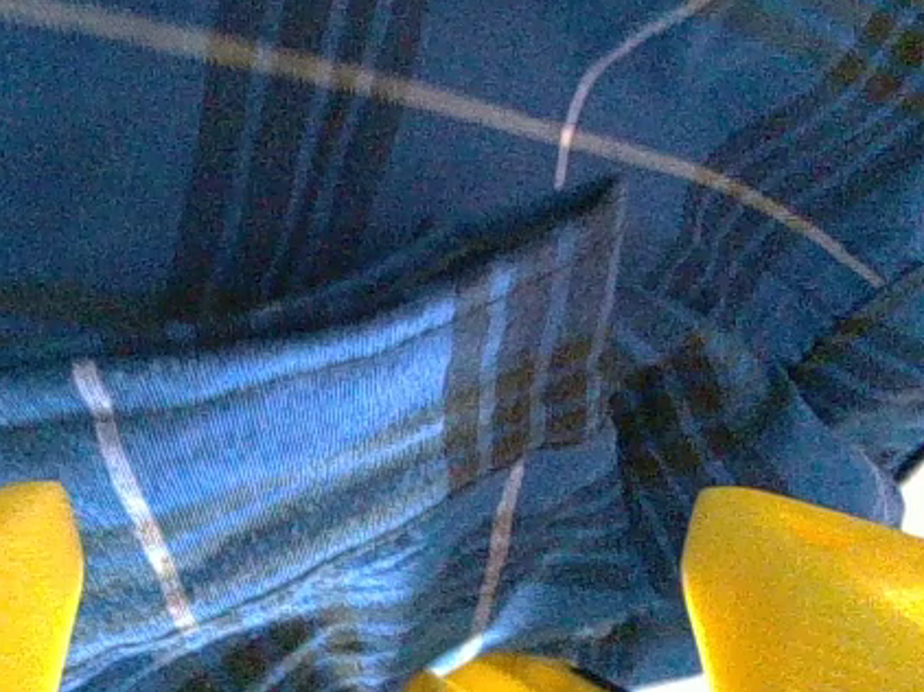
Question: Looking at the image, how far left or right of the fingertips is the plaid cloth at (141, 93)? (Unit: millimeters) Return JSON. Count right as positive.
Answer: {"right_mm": -32}

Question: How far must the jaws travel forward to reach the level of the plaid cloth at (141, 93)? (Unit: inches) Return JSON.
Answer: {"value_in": 1.5}

